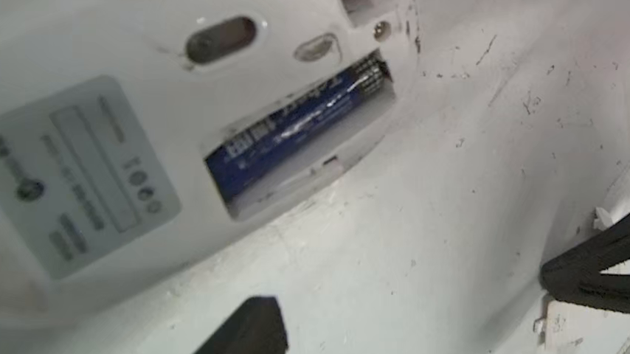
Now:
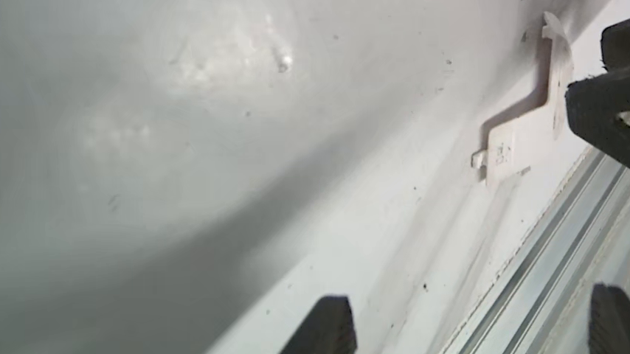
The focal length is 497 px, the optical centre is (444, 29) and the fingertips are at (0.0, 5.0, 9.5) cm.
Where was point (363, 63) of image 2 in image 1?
[460, 257]
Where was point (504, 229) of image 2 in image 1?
out of view
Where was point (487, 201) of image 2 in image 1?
out of view
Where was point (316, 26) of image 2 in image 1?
[433, 235]
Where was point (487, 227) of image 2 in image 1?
out of view
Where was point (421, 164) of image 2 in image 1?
[497, 332]
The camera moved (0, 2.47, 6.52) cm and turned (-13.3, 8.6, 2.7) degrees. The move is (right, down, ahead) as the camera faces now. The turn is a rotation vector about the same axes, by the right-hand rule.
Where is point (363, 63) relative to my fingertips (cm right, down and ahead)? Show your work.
In image 1: (460, 257)
Lens distortion: small, but non-square pixels can throw off triangulation
Depth ≈ 11.3 cm
Right of the camera = (x - centre x) · depth / focal length = (363 - 444) · 11.3 / 497 = -1.8 cm
Down from the camera = (y - centre y) · depth / focal length = (63 - 29) · 11.3 / 497 = 0.8 cm
From the fingertips = (right, down, depth) - fingertips = (-1.8, 0.8, 11.3) - (0.0, 5.0, 9.5) = (-1.8, -4.2, 1.8) cm
Between the fingers? no
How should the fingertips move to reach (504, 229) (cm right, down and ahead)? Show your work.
In image 1: out of view, so can't triangulate
Depth ≈ 19.0 cm
Right of the camera ≈ 2.3 cm
Down from the camera ≈ 7.2 cm
From the fingertips = (right, down, depth) - fingertips = (2.3, 7.2, 19.0) - (0.0, 5.0, 9.5) = (2.3, 2.2, 9.5) cm
Between the fingers? no
